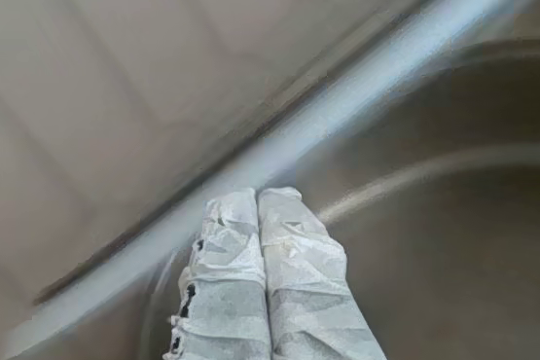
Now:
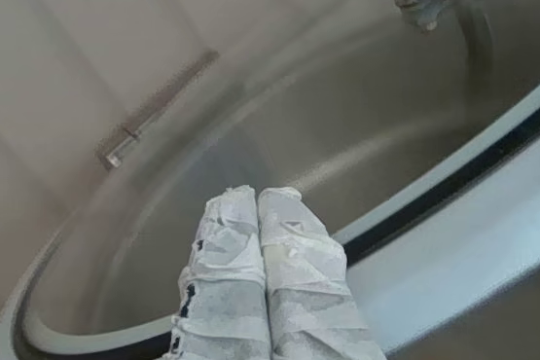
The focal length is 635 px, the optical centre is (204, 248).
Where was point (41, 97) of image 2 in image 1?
[87, 118]
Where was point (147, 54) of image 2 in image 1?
[184, 77]
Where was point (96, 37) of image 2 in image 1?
[139, 61]
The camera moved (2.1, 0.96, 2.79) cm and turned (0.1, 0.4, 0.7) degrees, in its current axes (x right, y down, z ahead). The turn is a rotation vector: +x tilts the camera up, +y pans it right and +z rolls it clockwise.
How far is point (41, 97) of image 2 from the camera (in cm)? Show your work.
Same point in image 1: (87, 118)
Lens distortion: small
With the camera's turn undone = (87, 118) rotated by (-0.1, -0.4, -0.7) degrees = (81, 120)
Disparity in x = 81 - 41 = 40 px
Pixels from centre = 81 - 204 = -123 px
Depth = (focal length * move right - pixels from centre * move ahead) / disparity = (635 * 2.1 - (-123) * 2.79) / 40 = (1333.5 - (-343.17)) / 40 = 1676.67 / 40 = 41.9 cm
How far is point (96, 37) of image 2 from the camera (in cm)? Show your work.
Same point in image 1: (139, 61)
Lens distortion: small
With the camera's turn undone = (139, 61) rotated by (-0.1, -0.4, -0.7) degrees = (132, 63)
Disparity in x = 132 - 96 = 36 px
Pixels from centre = 132 - 204 = -72 px
Depth = (focal length * move right - pixels from centre * move ahead) / disparity = (635 * 2.1 - (-72) * 2.79) / 36 = (1333.5 - (-200.88)) / 36 = 1534.38 / 36 = 42.6 cm
